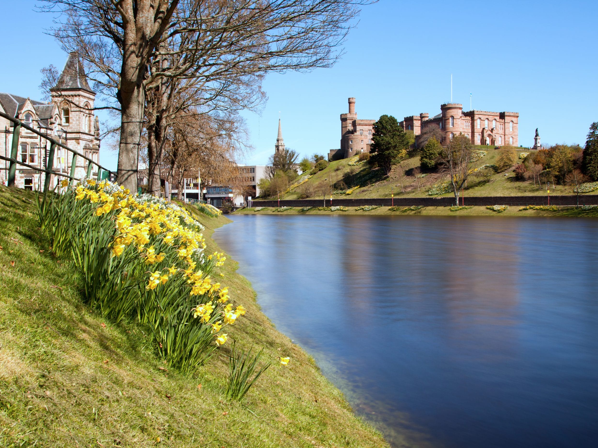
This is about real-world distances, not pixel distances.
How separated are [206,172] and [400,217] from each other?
26.7 meters

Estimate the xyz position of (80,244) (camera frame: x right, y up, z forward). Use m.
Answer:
(-2.44, -0.23, 5.90)

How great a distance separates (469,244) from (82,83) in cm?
4121

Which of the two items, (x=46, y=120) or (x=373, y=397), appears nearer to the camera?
(x=373, y=397)

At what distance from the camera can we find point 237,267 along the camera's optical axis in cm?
1785

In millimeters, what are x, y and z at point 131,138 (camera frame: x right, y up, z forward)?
(-4100, 2100, 12919)

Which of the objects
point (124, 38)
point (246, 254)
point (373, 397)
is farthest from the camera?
point (246, 254)

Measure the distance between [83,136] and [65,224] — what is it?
5055 centimetres

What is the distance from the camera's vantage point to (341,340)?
9698mm

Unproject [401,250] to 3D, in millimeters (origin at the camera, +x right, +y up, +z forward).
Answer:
(4841, -1272, 24715)

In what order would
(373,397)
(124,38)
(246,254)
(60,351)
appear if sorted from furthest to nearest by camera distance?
(246,254) > (124,38) > (373,397) > (60,351)

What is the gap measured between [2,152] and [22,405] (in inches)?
2135

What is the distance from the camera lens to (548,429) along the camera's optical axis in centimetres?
635

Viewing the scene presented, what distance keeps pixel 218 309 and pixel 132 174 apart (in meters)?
8.82

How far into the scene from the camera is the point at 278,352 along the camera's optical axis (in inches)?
301

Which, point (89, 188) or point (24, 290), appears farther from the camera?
point (89, 188)

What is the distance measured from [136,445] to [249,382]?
6.67 ft

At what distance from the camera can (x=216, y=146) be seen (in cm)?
3532

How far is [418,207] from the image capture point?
2770 inches

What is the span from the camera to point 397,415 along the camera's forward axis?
261 inches

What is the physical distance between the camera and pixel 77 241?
5782mm

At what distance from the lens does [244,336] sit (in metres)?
7.67

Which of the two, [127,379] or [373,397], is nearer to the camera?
[127,379]
